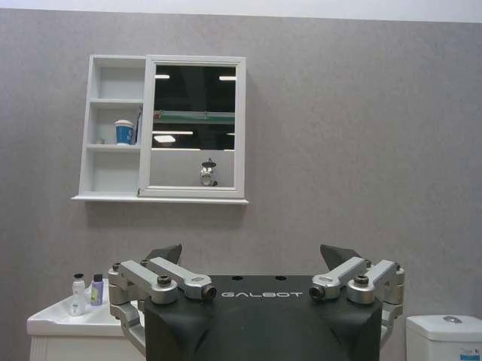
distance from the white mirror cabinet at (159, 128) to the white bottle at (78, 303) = 0.76 m
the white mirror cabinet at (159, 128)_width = 0.71 m
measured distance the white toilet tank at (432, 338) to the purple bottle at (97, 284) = 1.34 m
